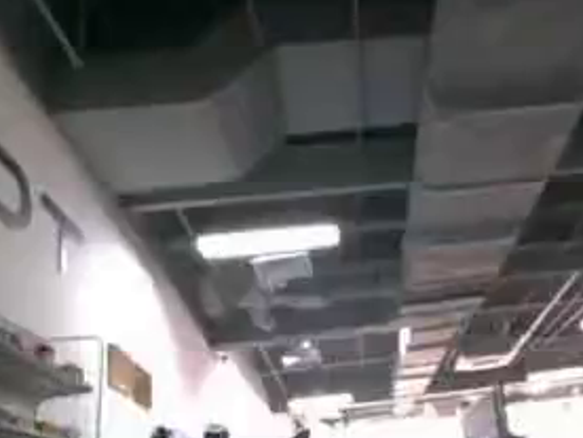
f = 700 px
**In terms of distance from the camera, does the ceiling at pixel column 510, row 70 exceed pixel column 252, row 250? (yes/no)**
no

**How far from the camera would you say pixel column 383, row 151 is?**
~674 mm

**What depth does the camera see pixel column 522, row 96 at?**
~483 mm

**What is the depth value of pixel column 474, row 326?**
~887 mm

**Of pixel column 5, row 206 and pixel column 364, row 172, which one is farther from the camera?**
pixel column 364, row 172

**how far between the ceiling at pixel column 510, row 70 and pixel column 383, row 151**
~227 mm

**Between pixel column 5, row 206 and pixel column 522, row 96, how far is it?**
~348 mm

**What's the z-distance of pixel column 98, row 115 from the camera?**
~556 mm

